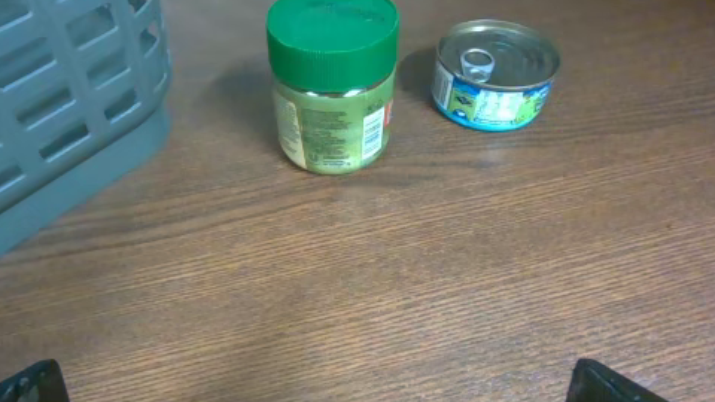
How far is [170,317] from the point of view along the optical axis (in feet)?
0.73

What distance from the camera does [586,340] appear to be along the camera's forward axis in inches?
8.85

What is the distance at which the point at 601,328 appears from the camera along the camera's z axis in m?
0.23

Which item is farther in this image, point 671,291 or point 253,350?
point 671,291

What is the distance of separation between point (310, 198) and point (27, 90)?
0.15 m

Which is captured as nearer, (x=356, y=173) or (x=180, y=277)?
(x=180, y=277)

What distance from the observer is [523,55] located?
0.31 meters

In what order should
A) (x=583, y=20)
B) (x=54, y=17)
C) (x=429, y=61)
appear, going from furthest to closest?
(x=583, y=20) > (x=429, y=61) > (x=54, y=17)

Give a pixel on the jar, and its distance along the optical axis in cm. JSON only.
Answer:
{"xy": [328, 79], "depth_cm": 23.1}

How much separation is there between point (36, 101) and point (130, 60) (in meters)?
0.05

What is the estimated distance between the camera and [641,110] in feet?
1.08

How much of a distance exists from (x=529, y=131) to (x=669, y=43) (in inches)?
6.25

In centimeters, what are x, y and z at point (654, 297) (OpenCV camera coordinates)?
(14.2, 4.6, 24.1)

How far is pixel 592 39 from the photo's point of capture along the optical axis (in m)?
0.38

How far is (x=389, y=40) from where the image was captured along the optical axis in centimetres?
23.5

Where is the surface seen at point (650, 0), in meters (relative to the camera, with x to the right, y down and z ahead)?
(0.242, -0.166, 0.421)

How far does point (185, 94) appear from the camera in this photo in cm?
33.1

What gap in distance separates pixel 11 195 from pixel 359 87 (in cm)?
18.1
